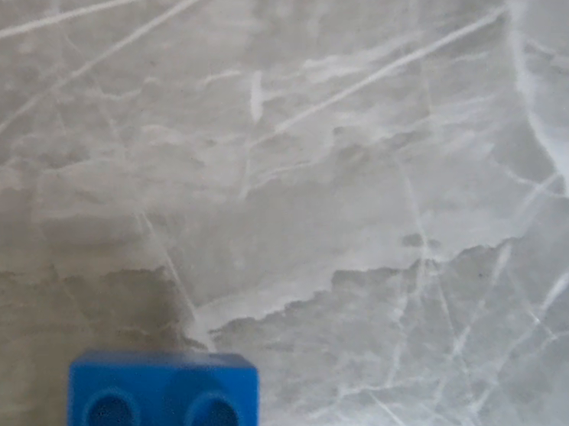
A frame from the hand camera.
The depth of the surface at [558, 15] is 148 millimeters.
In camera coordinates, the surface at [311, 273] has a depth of 128 millimeters.
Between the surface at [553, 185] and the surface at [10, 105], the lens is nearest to the surface at [10, 105].
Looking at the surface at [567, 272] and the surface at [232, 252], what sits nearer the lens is the surface at [232, 252].
